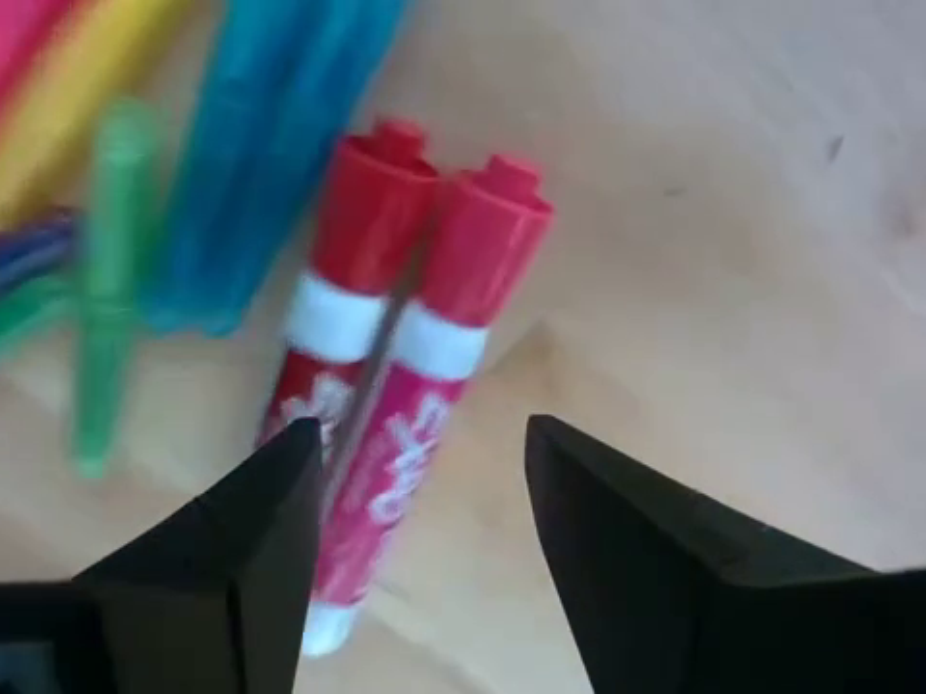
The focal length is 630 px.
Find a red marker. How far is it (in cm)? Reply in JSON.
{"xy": [382, 180], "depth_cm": 9.9}
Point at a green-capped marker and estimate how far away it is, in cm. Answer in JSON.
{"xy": [124, 155], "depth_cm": 11.1}
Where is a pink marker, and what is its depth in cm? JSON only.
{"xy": [498, 213], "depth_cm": 10.0}
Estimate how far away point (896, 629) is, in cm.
4.2
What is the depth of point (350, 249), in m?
0.105
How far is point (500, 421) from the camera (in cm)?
13.4
